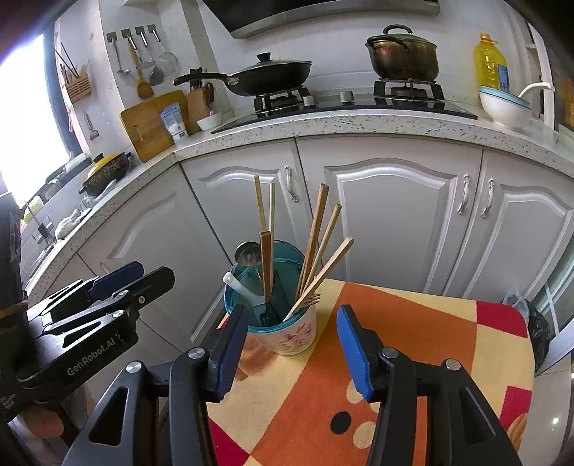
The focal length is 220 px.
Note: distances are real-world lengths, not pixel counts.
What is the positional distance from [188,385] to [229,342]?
31mm

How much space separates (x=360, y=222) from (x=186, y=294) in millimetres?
686

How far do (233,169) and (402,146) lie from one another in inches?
18.56

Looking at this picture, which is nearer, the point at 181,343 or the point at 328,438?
the point at 328,438

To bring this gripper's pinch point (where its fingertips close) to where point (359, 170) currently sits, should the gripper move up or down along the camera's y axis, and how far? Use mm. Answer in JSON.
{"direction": "up", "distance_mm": 234}

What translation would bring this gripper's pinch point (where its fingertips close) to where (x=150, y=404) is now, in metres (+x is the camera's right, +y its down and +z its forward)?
(-0.052, 0.019, -0.074)

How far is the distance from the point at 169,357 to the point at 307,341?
71.5cm

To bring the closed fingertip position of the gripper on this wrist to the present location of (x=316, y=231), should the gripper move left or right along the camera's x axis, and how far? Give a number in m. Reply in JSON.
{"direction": "right", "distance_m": 0.028}

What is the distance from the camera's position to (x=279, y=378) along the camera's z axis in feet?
0.993

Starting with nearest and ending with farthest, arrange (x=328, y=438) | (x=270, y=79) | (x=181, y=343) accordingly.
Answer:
(x=328, y=438) → (x=270, y=79) → (x=181, y=343)

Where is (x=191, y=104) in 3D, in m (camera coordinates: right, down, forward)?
(-0.469, -0.722, 0.805)

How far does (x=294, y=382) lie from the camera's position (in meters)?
0.293

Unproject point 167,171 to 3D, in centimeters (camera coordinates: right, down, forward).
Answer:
(-41.4, -28.3, 63.6)

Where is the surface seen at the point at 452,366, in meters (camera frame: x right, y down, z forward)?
(0.068, 0.047, 0.064)

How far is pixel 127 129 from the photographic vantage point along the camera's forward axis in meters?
0.634

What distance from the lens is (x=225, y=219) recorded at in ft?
2.662

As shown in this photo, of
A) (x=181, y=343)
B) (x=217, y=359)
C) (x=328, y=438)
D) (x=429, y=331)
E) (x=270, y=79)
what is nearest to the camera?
(x=217, y=359)

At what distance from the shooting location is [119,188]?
52.5 centimetres

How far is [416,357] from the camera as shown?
266 mm

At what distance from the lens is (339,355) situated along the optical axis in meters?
0.308

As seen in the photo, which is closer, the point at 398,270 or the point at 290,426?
the point at 290,426

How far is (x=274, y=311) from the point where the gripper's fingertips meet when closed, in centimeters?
18.7

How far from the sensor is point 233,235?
861mm

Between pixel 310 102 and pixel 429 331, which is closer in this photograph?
pixel 429 331

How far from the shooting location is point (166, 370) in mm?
72

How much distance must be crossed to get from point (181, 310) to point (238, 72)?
34.47 inches

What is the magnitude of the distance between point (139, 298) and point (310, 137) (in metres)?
0.482
